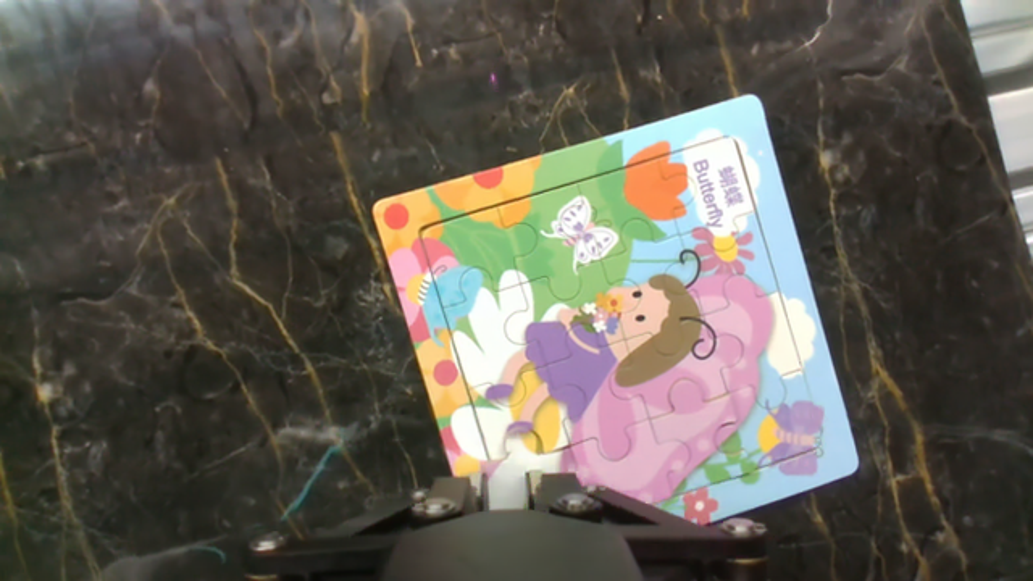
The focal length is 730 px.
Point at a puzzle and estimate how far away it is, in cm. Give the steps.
Position in the image: (598, 263)
Endpoints: (429, 394), (810, 285)
Apparent span = √((810 - 429)² + (394 - 285)²) = 396 px
Actual span ≈ 14.8 cm
Depth = focal length × actual span / apparent span = 730 × 14.8 / 396 = 27.3 cm
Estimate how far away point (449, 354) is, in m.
0.262
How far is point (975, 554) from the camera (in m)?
0.288
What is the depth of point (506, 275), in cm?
26.3
